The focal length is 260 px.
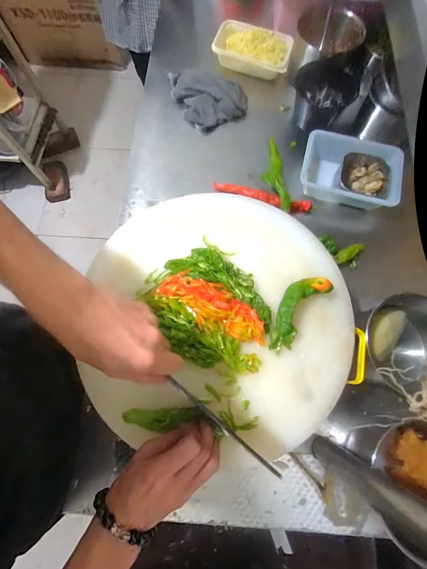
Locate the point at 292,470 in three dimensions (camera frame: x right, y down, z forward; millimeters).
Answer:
(134, 314, 440)

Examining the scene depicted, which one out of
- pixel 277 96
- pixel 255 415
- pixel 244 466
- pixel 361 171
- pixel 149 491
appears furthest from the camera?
pixel 277 96

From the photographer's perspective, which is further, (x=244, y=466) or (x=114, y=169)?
(x=114, y=169)

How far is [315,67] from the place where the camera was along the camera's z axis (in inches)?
24.06

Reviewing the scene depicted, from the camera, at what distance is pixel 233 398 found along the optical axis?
361 millimetres

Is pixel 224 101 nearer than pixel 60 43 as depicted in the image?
Yes

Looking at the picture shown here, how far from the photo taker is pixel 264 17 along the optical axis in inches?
33.79

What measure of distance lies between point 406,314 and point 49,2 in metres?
2.258

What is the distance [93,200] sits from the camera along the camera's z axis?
1530 millimetres

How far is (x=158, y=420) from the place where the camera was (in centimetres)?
33.7

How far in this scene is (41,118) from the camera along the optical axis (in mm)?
1318

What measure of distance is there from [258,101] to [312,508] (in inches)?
34.80

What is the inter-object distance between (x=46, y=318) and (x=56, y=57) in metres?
2.272

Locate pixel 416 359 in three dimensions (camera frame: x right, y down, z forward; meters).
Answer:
(0.334, 0.124, 0.429)

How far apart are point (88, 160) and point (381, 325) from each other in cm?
167.0

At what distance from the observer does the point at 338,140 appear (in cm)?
58.8

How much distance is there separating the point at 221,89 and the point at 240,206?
42.5 centimetres

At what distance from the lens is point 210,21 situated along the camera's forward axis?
0.893m

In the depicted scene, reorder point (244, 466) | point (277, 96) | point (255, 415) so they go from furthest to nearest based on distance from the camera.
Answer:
point (277, 96) > point (244, 466) > point (255, 415)

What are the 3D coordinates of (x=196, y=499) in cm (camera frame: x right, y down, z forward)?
(-2.7, 35.5, 43.0)

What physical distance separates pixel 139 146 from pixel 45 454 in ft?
2.081

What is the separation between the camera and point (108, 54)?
1663 millimetres

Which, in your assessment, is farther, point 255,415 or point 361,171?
point 361,171
